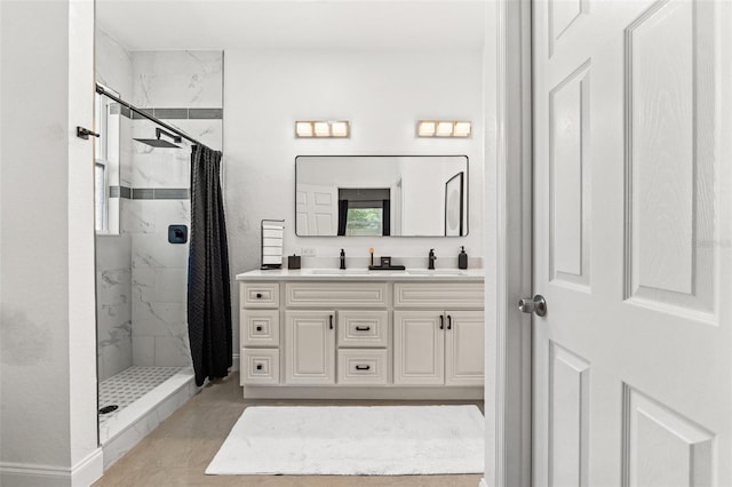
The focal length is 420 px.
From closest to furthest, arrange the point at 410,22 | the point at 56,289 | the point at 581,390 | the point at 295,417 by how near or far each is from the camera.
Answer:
the point at 581,390 < the point at 56,289 < the point at 295,417 < the point at 410,22

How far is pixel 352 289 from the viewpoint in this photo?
2.82 metres

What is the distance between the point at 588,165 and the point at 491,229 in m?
0.49

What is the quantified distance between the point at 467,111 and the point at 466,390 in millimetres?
2150

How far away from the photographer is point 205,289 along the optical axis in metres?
2.93

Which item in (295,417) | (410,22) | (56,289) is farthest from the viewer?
(410,22)

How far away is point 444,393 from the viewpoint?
112 inches

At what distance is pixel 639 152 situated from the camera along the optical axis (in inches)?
32.0

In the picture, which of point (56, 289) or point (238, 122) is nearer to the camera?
point (56, 289)

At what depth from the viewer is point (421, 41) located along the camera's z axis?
3250 millimetres

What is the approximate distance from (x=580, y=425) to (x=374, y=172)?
103 inches

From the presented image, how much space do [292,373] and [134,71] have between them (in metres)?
2.76

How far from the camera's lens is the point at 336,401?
2820mm

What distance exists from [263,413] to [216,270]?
1.07 metres

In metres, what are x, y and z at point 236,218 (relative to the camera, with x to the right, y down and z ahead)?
(-1.07, -0.20, 3.44)

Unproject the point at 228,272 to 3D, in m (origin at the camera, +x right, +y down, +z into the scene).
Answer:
(-1.06, 0.23, 3.23)

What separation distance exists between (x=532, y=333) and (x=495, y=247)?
0.96 ft

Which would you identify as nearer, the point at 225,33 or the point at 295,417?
the point at 295,417

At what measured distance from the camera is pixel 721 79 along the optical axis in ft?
2.08

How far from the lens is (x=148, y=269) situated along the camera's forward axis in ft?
10.8

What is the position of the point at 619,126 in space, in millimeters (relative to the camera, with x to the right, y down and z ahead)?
(524, -242, 866)

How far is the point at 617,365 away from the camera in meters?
0.88
